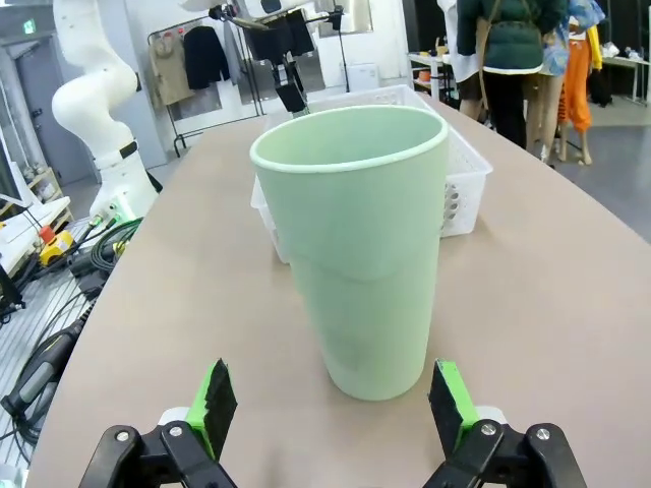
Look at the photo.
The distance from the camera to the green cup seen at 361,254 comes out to 14.1 cm.
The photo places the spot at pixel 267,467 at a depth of 19.1 cm.
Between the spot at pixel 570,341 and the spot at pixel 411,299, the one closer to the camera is the spot at pixel 411,299.
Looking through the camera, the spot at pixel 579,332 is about 22.4 cm away.
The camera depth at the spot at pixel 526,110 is 192.8 cm.
